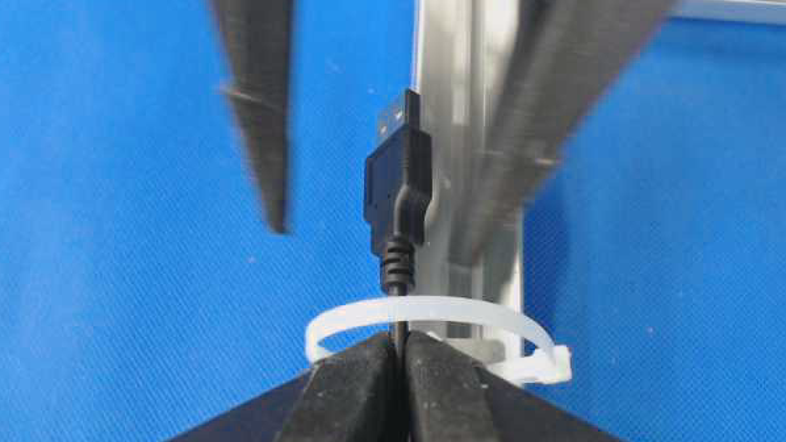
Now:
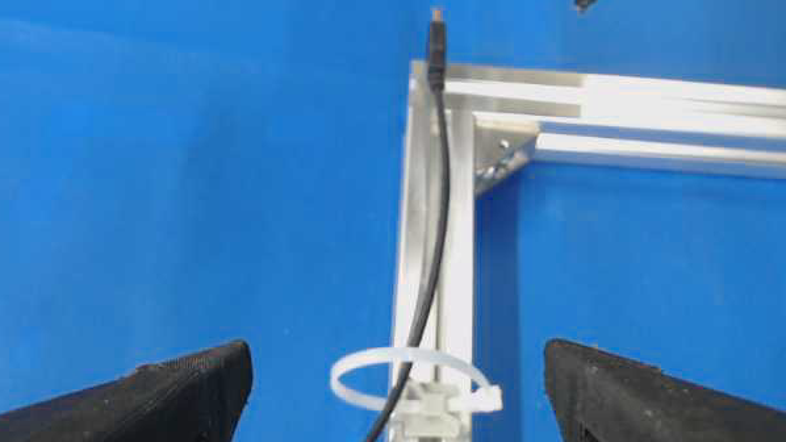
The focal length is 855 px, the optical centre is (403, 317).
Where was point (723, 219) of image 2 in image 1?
out of view
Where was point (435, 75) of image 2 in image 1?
out of view
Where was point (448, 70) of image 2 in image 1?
out of view
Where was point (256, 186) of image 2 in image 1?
[212, 52]
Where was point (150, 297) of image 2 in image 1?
[62, 212]
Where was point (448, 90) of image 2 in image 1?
out of view
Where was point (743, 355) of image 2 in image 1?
out of view
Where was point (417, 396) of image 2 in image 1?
hidden
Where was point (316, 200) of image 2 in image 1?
[295, 71]
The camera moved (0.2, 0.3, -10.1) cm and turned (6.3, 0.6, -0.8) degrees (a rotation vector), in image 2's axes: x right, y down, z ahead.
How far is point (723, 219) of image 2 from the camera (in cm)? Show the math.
Match in image 1: out of view, so can't triangulate
Depth ≈ 39.0 cm
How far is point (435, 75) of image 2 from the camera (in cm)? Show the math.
Match in image 1: out of view, so can't triangulate
Depth ≈ 36.8 cm
